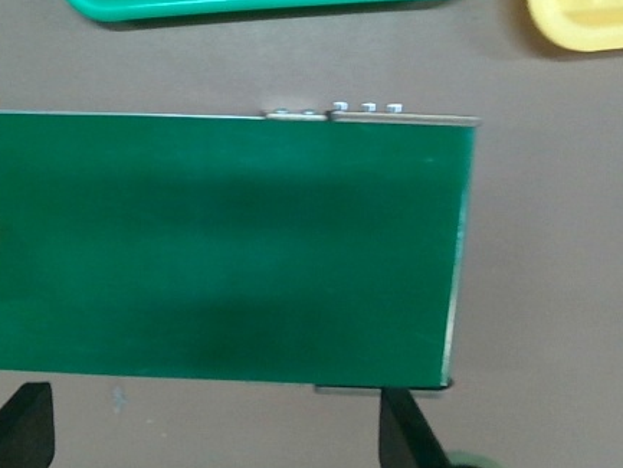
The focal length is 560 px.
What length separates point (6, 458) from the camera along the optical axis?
12.0cm

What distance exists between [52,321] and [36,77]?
0.157 meters

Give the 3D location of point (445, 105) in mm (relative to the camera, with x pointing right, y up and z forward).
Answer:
(85, 82, 360)

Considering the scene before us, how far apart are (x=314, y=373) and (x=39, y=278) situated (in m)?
0.164

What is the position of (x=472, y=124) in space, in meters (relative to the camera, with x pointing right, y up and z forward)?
(0.084, 0.058, 0.297)

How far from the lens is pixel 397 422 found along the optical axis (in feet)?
0.440

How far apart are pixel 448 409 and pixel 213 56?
0.970 feet

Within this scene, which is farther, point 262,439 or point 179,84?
point 262,439

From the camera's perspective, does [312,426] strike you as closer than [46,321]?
No

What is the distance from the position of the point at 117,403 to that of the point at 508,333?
283 mm

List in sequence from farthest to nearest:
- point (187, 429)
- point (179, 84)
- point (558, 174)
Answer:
point (187, 429) → point (558, 174) → point (179, 84)

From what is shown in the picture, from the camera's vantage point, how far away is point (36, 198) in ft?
0.945

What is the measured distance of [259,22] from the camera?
33.9 cm

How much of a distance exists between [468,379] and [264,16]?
0.286m

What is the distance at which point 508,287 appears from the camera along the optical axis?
1.298 feet

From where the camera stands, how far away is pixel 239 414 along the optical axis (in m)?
0.409

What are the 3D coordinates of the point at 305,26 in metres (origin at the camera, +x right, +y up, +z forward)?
(-0.004, 0.130, 0.342)

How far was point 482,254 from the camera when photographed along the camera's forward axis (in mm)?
388

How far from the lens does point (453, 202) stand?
30.7cm

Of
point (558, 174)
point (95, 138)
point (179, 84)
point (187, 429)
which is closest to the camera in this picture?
point (95, 138)

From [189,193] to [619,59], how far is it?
280 mm

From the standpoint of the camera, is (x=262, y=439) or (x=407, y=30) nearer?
(x=407, y=30)

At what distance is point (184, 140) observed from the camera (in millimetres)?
286
